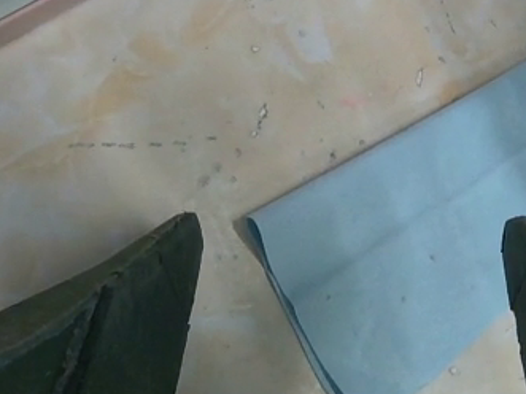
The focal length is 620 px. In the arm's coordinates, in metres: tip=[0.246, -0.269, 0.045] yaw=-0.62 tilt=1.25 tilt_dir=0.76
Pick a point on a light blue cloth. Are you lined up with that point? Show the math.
Light blue cloth: pixel (380, 253)
Going straight down, the gripper lands at: (301, 250)
Error right in the image: about 0.027 m
Error up in the image: about 0.001 m
Image right, in the arm's axes = (cos(yaw), sin(yaw)) = (cos(-0.62), sin(-0.62)) = (0.814, -0.581)
Image up, in the arm's axes = (-sin(yaw), cos(yaw)) = (0.581, 0.814)
Move = error right * image right + error up * image up = 0.027 * (0.814, -0.581) + 0.001 * (0.581, 0.814) = (0.023, -0.015) m
Goal = tip + move = (0.246, -0.269) + (0.023, -0.015) = (0.269, -0.284) m
Length of the move = sqrt(0.023^2 + (-0.015)^2) = 0.027 m
Lined up (within 0.02 m)? 0.027 >= 0.02, so no
